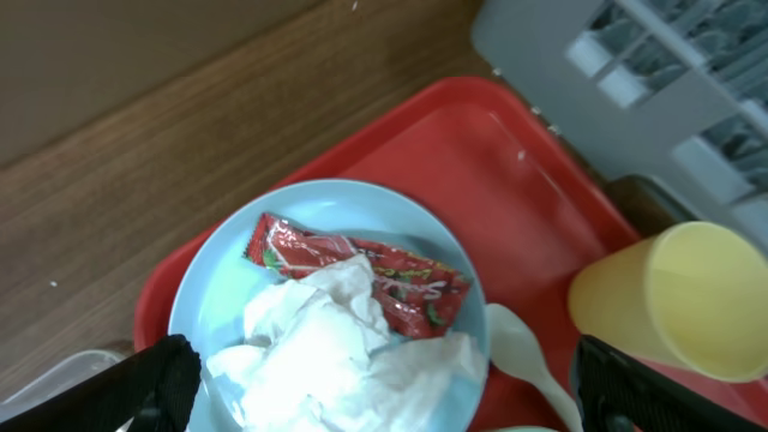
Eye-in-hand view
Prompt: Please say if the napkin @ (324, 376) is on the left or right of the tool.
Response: Left.

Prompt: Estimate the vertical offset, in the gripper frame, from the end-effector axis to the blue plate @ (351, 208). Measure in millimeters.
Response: 39 mm down.

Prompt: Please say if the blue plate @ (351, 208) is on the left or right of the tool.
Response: Left.

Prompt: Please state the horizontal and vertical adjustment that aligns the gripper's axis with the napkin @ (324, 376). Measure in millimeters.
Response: 32 mm left, 100 mm down.

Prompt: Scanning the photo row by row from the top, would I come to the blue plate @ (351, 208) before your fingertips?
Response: Yes.

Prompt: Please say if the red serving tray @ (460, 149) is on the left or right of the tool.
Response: Right.

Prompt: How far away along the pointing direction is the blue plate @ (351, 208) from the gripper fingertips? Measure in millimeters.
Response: About 170 mm.

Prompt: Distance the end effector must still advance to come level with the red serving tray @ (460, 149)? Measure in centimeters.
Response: About 21.2 cm.

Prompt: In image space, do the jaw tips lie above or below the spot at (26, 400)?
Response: Above.

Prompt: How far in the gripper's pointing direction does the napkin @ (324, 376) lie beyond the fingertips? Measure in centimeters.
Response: About 8.2 cm.

